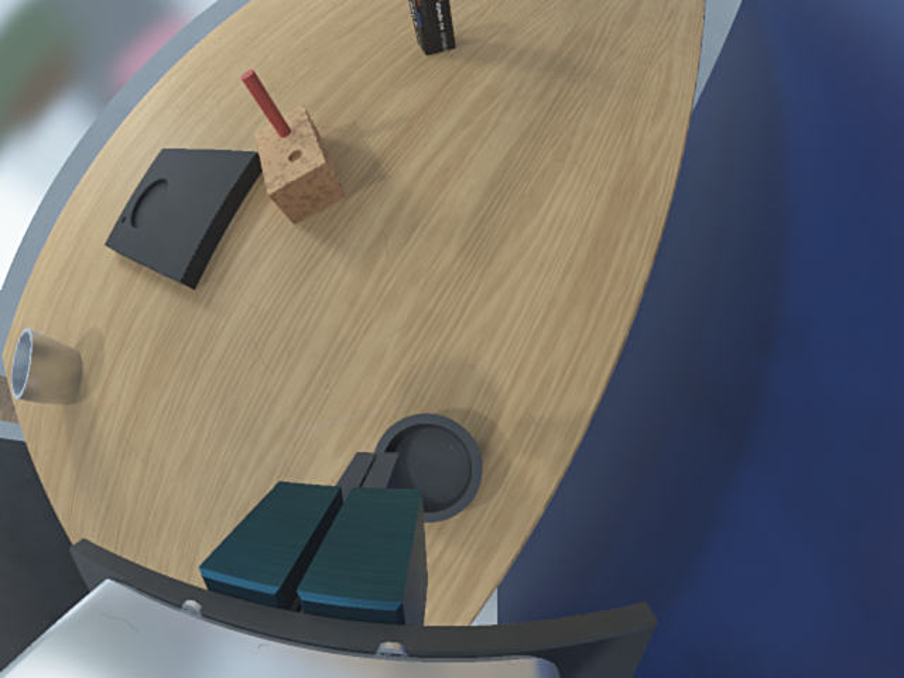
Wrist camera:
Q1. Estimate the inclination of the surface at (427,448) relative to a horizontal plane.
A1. 0°

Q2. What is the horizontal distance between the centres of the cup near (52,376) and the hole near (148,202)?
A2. 19.0 centimetres

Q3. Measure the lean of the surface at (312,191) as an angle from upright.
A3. 0°

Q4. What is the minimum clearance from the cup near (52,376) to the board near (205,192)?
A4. 10.3 centimetres

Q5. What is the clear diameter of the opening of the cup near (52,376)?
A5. 5.9 centimetres

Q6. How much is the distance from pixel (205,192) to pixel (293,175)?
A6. 10.3 centimetres

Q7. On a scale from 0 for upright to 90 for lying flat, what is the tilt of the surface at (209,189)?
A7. 90°

